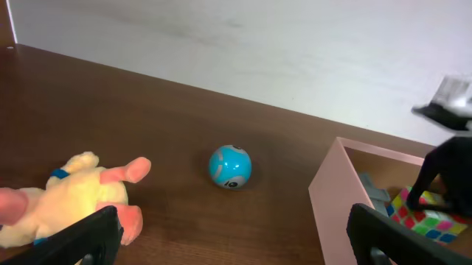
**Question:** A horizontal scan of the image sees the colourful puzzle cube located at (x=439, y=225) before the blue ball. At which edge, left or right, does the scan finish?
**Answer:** left

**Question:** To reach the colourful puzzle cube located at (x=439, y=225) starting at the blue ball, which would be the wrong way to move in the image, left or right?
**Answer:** left

